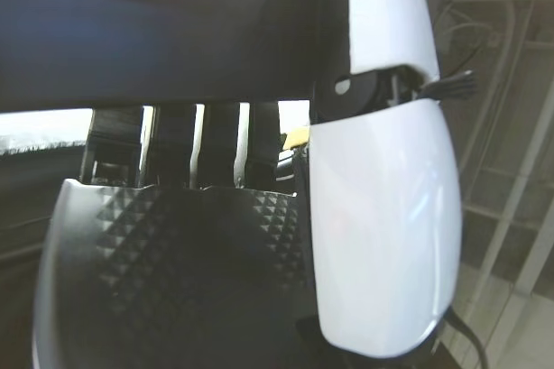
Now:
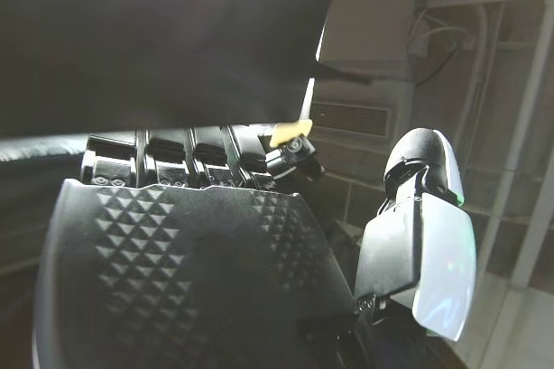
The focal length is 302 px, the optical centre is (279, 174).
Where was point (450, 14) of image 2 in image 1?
[477, 10]
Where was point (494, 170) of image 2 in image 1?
[509, 173]
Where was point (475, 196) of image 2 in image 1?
[486, 198]
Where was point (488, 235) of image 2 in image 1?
[496, 236]
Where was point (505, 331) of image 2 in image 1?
[505, 334]
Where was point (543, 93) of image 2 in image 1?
out of view
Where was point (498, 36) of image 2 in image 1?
[525, 35]
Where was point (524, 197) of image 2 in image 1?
[537, 202]
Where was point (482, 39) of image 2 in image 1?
[508, 37]
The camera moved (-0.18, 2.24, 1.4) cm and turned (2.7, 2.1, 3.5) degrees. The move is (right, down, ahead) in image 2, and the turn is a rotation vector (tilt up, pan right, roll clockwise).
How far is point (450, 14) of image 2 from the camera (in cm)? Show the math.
Same point in image 1: (477, 10)
Lens distortion: too large to triangulate
Depth by eye ≈ 192.8 cm
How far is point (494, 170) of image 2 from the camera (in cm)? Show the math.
Same point in image 1: (509, 173)
Lens distortion: small
With the camera's turn undone = (509, 173) rotated by (-2.7, -2.1, -3.5) degrees = (492, 174)
Shift in y = 174 - 170 = 4 px, too small to triangulate
Depth by eye ≈ 211.9 cm
